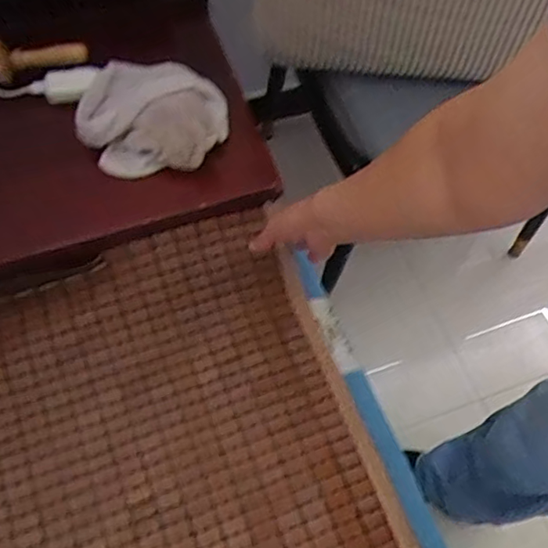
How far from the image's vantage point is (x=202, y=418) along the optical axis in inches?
28.06

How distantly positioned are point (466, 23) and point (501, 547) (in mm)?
986

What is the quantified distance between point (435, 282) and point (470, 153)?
93.0cm

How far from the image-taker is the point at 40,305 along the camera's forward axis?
0.745 meters

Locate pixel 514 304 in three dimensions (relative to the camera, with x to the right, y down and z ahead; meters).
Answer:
(0.564, 0.072, 1.331)

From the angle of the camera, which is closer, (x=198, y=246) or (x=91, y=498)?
(x=91, y=498)

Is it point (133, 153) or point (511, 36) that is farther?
point (511, 36)

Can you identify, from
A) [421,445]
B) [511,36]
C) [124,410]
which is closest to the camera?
[124,410]

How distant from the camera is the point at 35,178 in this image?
3.277ft

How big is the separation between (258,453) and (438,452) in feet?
1.486

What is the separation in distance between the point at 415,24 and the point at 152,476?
70.2 cm

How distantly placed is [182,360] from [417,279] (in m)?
0.669

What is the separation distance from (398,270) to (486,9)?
54.9 centimetres

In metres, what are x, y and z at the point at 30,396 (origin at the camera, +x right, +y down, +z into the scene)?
(-0.303, 0.152, 0.707)

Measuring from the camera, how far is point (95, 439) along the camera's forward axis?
2.265 feet

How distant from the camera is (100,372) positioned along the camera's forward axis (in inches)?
28.85

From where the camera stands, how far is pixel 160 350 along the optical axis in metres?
0.753

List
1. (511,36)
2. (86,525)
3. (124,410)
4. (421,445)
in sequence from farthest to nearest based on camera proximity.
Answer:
1. (421,445)
2. (511,36)
3. (124,410)
4. (86,525)

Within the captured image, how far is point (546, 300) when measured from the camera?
1347 mm

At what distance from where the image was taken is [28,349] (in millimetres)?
726

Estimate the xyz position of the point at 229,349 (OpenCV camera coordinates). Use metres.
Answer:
(-0.059, 0.100, 0.753)

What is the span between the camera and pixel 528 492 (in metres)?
0.794

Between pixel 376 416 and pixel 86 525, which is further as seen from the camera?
pixel 376 416
